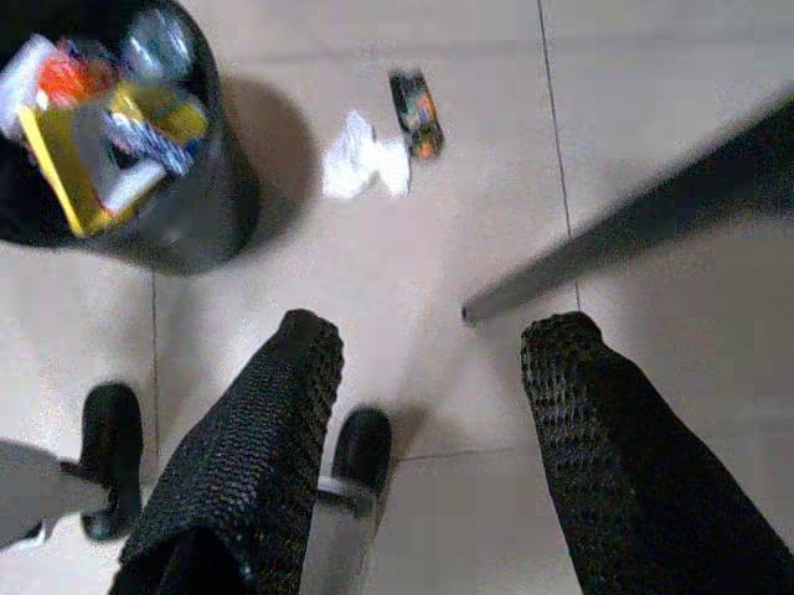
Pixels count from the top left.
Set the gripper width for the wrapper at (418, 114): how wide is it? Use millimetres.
49 mm.

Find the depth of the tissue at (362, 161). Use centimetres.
63.4 cm.

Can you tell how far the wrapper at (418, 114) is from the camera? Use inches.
24.9 in.

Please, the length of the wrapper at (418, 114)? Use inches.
4.4 in.

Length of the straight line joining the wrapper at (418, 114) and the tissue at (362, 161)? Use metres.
0.093 m.

